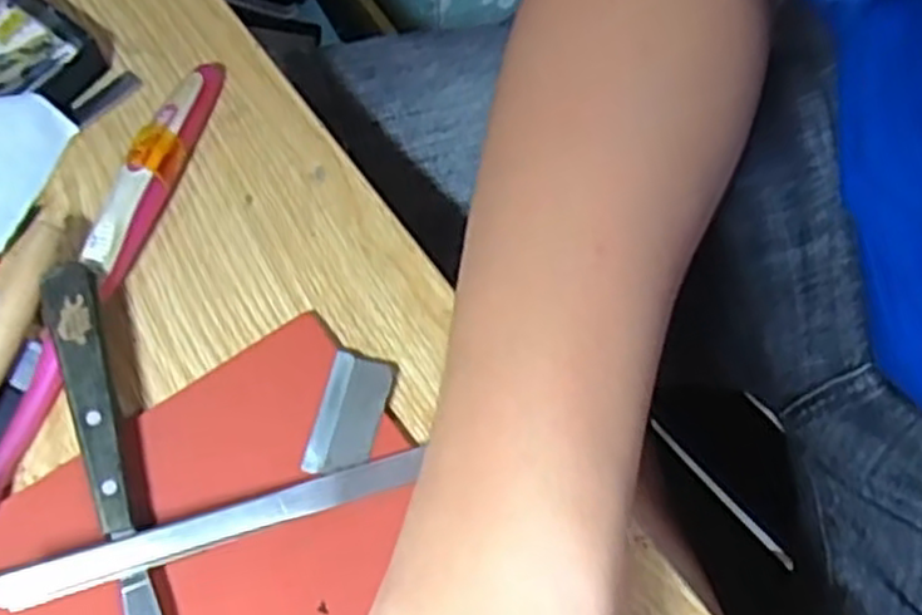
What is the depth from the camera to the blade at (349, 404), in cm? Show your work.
Opposite edges: (361, 354), (323, 475)
Actual span across the view ≈ 3.9 cm
Span in the image = √((361 − 323)² + (475 − 354)²) = 127 px
Focal length ≈ 900 px
Distance = focal length × actual span ÷ span in the image = 900 × 3.9 ÷ 127 = 27.6 cm
